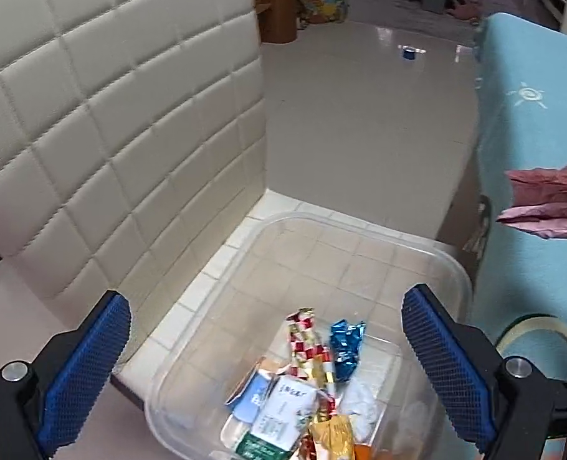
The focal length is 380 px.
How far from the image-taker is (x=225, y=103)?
44.5 cm

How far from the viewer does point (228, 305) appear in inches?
14.65

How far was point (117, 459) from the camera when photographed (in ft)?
2.42

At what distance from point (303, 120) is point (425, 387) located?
1351mm

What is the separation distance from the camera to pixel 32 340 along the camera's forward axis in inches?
36.39

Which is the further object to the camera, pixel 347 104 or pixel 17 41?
pixel 347 104

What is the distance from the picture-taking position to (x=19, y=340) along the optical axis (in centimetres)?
91.8

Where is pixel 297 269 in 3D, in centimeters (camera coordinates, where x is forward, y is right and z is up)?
(45.9, 1.7, -4.7)

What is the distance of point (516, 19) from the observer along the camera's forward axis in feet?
1.49

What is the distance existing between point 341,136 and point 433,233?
1.868ft

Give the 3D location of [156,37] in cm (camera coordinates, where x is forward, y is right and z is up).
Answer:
(31.9, -12.2, 18.3)

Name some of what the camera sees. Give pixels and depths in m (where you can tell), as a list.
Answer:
- clear plastic container (319, 361)
- cream chair (67, 63): 0.248 m

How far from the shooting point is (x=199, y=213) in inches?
19.48

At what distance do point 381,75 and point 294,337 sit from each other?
1.75 metres

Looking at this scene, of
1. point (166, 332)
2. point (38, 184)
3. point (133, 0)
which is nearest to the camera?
point (38, 184)

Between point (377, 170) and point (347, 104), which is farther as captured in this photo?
point (347, 104)

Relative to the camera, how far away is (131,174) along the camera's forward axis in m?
0.36

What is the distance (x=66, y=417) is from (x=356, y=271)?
38.5 centimetres
